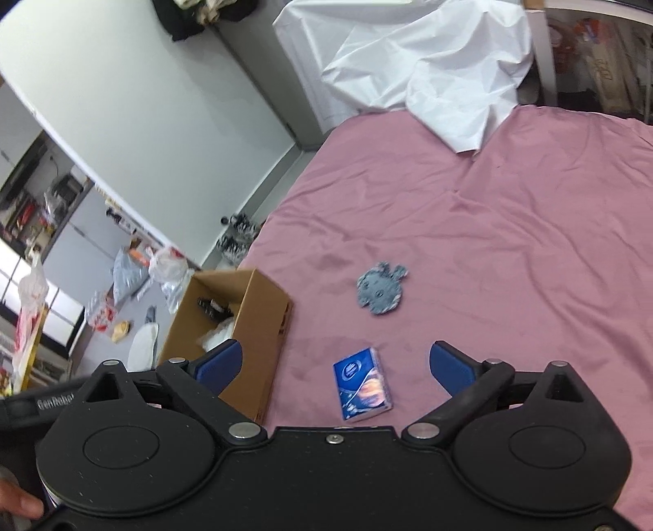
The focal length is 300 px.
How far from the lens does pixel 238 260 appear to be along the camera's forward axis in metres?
1.316

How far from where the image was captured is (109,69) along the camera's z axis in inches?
32.60

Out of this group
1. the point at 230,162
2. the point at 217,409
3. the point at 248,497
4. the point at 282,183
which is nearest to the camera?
the point at 248,497

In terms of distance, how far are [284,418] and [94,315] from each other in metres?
2.230

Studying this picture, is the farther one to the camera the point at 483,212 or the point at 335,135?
the point at 335,135

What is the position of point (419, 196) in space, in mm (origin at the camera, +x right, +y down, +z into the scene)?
(129, -110, 442)

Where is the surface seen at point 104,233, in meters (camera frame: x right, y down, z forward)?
(-1.844, -0.289, 1.917)

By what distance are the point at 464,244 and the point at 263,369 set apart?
0.988 ft

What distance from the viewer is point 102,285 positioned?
1.986 meters

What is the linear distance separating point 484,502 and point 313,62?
2.962 feet

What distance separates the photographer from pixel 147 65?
0.958 meters

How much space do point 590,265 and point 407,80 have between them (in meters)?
0.561

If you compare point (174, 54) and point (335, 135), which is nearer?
point (335, 135)

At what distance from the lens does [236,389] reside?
33.0 cm

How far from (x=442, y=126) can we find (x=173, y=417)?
0.565 meters

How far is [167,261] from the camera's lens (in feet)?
4.383

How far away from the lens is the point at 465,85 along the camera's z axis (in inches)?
21.23

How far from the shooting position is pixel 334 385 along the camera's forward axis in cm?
34.4

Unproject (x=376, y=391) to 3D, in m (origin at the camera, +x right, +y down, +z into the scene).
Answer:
(0.043, 0.125, 0.293)

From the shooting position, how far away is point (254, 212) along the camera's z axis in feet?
5.266

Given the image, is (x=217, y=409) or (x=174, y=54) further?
(x=174, y=54)

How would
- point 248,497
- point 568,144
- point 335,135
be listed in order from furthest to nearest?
1. point 335,135
2. point 568,144
3. point 248,497

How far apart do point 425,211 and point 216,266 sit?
129.8cm
